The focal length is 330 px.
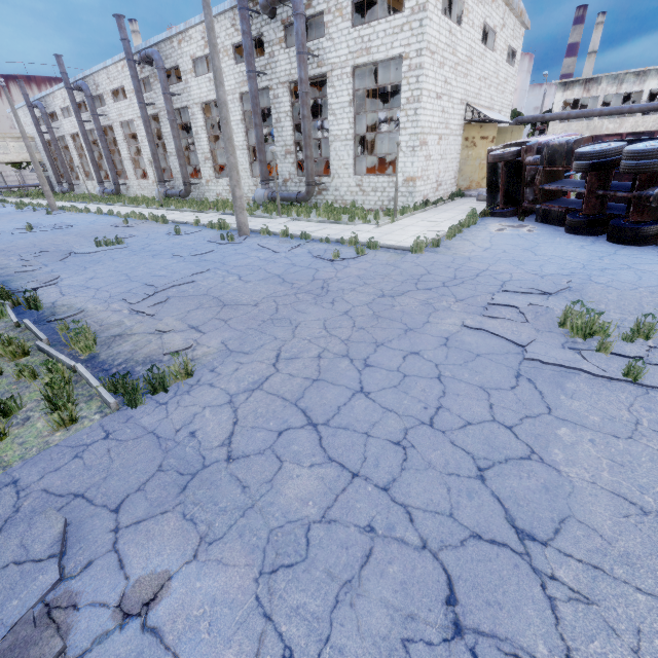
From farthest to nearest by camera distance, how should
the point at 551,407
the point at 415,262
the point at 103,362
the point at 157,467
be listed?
the point at 415,262, the point at 103,362, the point at 551,407, the point at 157,467

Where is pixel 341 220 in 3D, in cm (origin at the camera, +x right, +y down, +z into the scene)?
(63, -534, 1620)

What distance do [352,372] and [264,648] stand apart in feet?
10.2

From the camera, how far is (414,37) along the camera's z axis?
1483 cm

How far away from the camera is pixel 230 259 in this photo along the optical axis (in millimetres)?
10727

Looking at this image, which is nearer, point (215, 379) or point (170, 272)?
point (215, 379)

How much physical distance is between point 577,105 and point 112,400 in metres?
73.6

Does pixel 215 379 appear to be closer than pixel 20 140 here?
Yes

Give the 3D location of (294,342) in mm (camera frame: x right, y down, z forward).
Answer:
(-588, 237, 5621)

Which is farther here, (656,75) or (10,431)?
(656,75)

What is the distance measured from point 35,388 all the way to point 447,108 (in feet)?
70.6

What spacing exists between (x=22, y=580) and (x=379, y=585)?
2.69 meters

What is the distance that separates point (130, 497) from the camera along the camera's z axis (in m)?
3.13

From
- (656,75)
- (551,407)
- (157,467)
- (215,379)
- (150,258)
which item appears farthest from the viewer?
(656,75)

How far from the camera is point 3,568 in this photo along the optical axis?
2.56m

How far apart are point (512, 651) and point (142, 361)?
550cm

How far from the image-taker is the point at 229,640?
2.15 m

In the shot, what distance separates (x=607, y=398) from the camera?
158 inches

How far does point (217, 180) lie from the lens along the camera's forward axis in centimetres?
2662

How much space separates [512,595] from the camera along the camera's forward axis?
229cm

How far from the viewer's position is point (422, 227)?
45.4 feet

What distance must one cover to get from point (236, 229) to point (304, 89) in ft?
29.9

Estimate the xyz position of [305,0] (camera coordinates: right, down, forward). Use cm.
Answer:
(-120, -1700, 1703)
